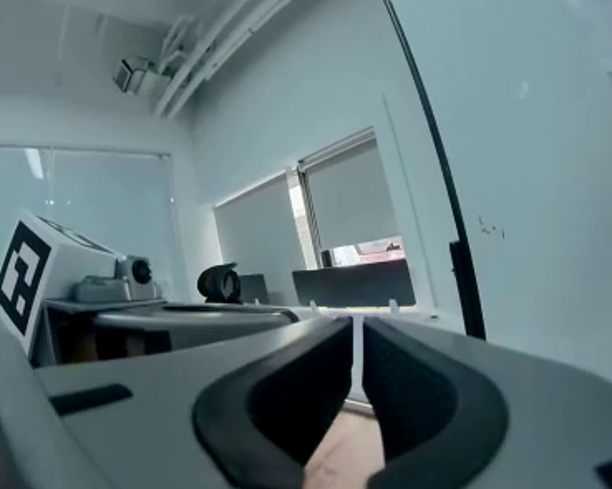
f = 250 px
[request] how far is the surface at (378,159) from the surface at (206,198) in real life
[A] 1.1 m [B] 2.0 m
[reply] [B]
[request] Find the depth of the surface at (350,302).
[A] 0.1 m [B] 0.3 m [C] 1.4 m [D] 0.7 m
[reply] [C]
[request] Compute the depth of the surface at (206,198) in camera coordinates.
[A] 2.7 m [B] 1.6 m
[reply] [A]
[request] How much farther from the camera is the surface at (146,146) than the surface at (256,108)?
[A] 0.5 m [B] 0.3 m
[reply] [A]
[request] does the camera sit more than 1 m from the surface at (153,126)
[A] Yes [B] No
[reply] [A]
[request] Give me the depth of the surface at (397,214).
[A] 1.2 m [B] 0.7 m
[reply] [A]
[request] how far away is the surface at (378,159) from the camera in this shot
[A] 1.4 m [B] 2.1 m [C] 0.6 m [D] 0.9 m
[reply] [A]
